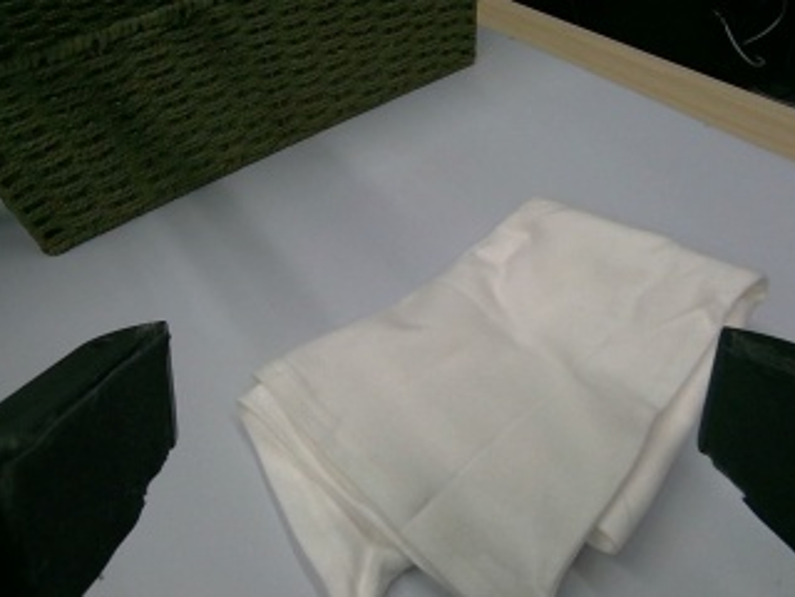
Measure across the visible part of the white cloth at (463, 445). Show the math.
True size ≈ 22.0 cm
Endpoints: (303, 546), (743, 270)
Apparent size = √((743 - 303)² + (546 - 270)²) = 519 px
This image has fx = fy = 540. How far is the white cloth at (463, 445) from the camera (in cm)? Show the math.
Depth = focal length × true size / apparent size = 540 × 22.0 / 519 = 22.9 cm
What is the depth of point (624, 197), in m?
0.35
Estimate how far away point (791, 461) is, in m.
0.07
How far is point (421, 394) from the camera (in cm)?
24.7
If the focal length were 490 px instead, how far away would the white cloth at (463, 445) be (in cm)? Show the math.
Depth = focal length × true size / apparent size = 490 × 22.0 / 519 = 20.8 cm
